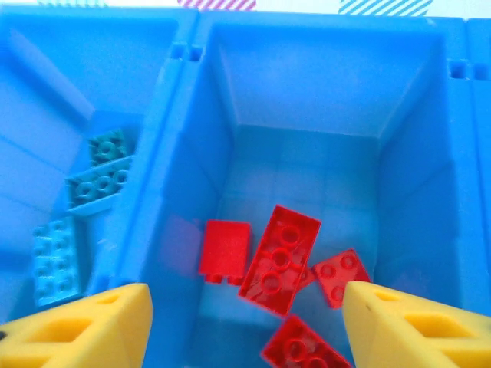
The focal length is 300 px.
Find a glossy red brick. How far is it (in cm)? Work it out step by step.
Pixel: (271, 280)
Edges: (262, 306), (300, 214)
Apparent span = √((300 − 262)² + (306 − 214)²) = 100 px
Real span ≈ 6.3 cm
Distance from the camera = focal length × real span ÷ apparent span = 300 × 6.3 ÷ 100 = 18.9 cm
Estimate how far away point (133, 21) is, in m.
0.19
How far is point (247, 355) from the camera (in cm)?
21.3
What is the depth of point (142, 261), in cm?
13.5
